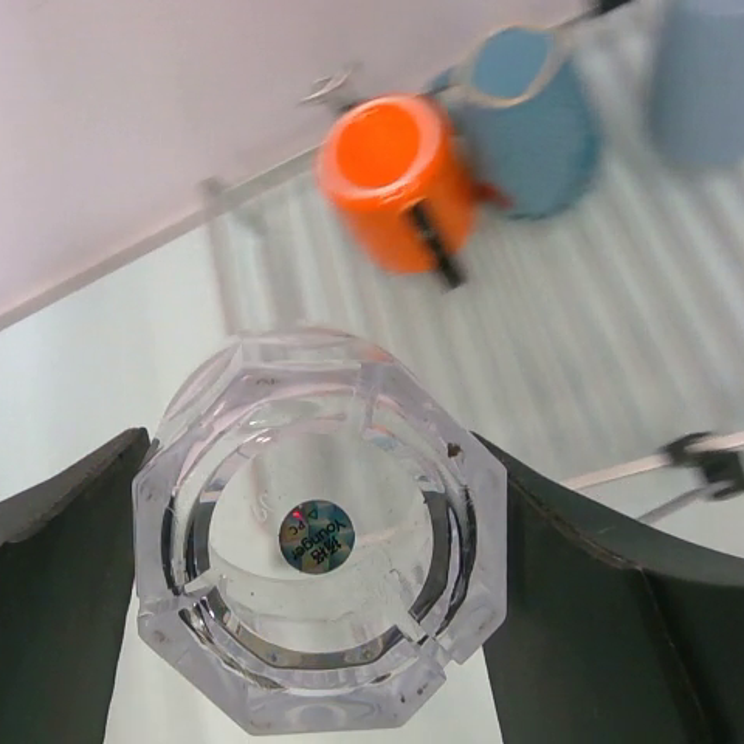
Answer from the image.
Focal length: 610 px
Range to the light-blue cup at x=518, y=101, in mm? roughly 309 millimetres
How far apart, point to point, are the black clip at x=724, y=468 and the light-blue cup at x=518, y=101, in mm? roughly 209 millimetres
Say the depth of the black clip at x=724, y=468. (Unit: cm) roughly 29.0 centimetres
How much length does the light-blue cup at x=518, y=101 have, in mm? roughly 107 millimetres
